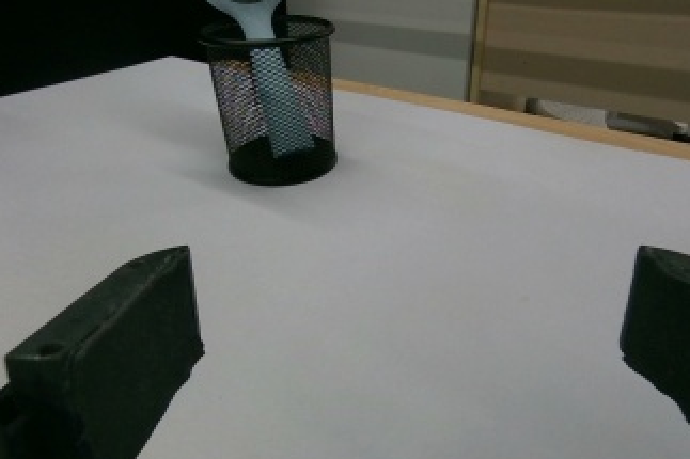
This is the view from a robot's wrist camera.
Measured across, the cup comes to 7.8 centimetres.
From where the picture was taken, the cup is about 28.7 centimetres away.
